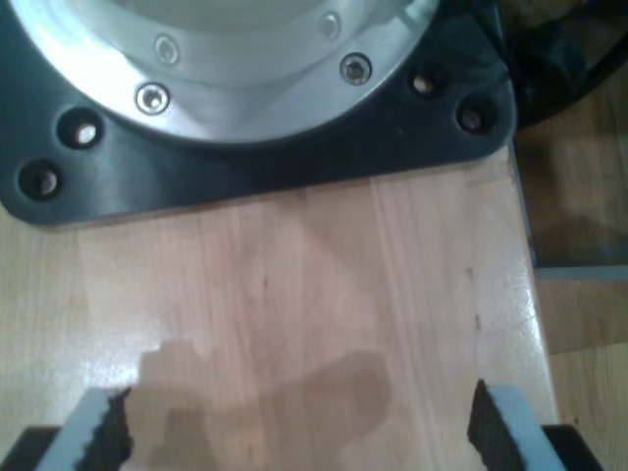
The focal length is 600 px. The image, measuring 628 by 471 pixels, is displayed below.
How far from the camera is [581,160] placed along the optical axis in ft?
3.324

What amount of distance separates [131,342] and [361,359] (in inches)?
2.59

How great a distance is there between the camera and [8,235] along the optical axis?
0.169m

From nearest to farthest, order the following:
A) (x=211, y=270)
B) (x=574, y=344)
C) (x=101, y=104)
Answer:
(x=101, y=104) → (x=211, y=270) → (x=574, y=344)

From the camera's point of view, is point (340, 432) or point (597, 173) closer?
point (340, 432)

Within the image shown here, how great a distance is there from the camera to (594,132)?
1.016 meters

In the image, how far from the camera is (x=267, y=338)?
0.173 meters

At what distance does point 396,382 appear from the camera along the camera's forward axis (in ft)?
0.574

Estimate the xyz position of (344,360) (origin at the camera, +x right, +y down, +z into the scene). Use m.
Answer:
(0.009, 0.035, 0.174)

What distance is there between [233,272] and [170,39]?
0.080m

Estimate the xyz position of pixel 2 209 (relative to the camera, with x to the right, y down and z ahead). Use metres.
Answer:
(-0.087, -0.009, 0.169)

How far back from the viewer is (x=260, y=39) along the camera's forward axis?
0.352 feet

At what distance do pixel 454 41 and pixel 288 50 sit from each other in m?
0.066

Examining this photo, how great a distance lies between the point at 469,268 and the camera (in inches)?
7.00

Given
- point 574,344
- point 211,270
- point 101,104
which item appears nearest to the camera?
point 101,104

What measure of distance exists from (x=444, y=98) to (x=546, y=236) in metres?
0.900

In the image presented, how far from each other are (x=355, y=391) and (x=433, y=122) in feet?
0.267

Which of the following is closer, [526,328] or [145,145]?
[145,145]

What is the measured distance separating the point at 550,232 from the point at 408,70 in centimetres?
92.6

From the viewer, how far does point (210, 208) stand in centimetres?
17.4

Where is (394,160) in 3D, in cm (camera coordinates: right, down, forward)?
(2.3, -2.3, 17.5)

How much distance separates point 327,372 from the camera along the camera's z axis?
17.4 centimetres
